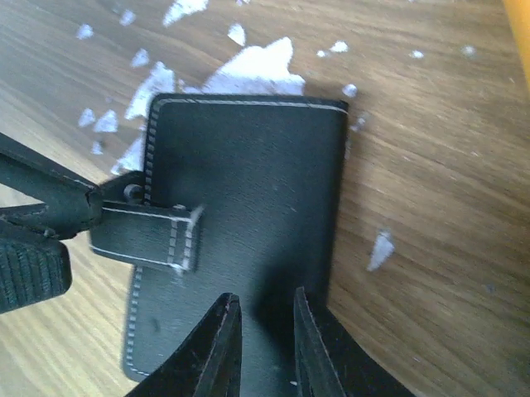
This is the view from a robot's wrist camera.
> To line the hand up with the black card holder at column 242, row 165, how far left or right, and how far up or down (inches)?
0.3 in left and 1.3 in up
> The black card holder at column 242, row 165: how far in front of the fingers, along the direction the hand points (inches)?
1.2 in
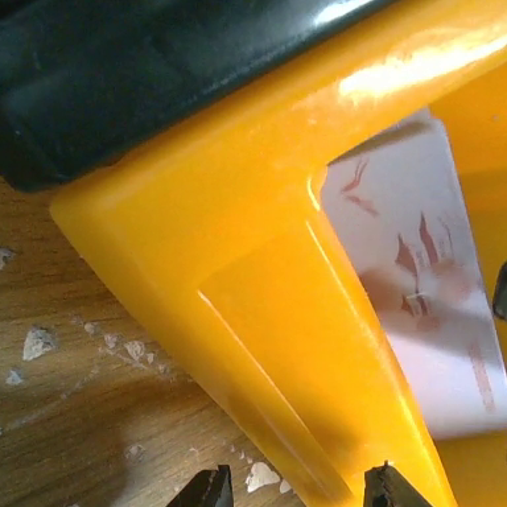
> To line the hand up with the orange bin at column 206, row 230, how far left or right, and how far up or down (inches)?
0.4 in left and 2.2 in up
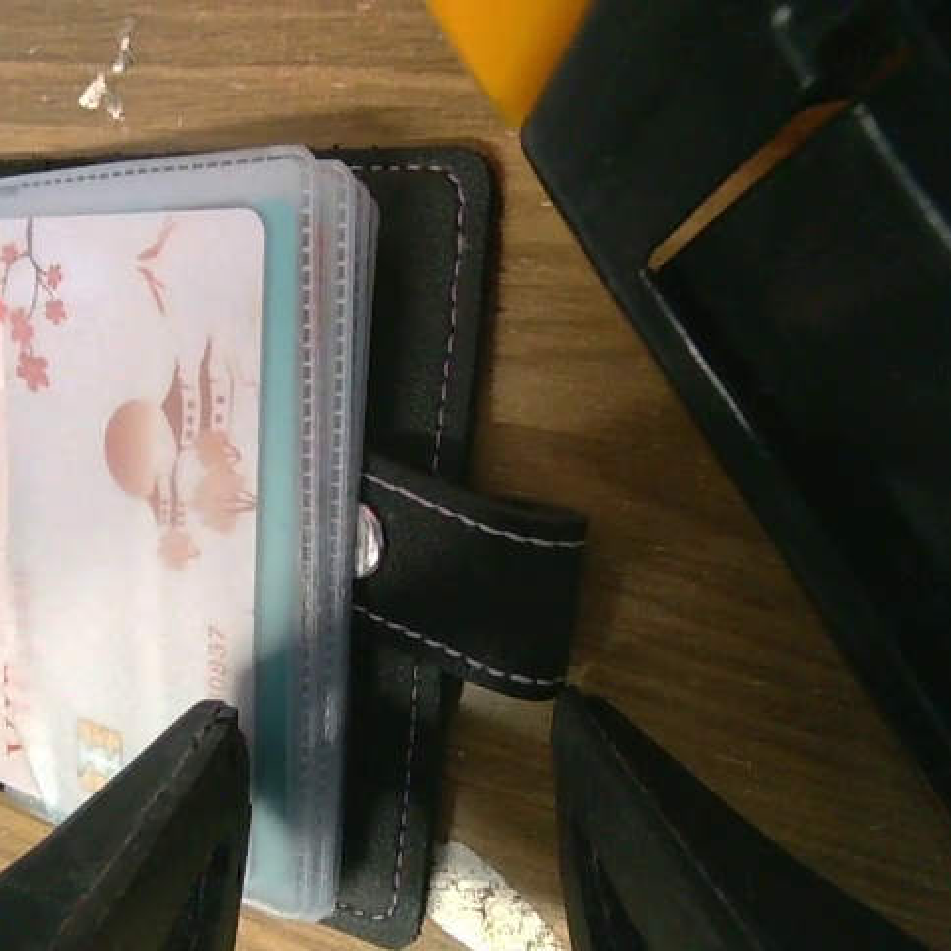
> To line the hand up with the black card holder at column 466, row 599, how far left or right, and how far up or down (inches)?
0.3 in right and 0.8 in up
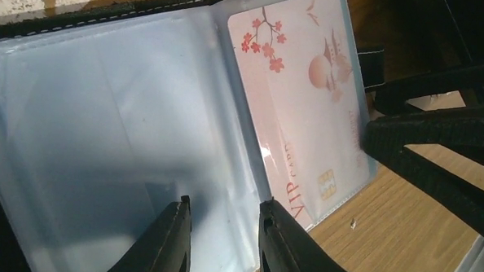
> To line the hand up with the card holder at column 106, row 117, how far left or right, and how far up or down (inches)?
1.3 in left and 1.3 in up
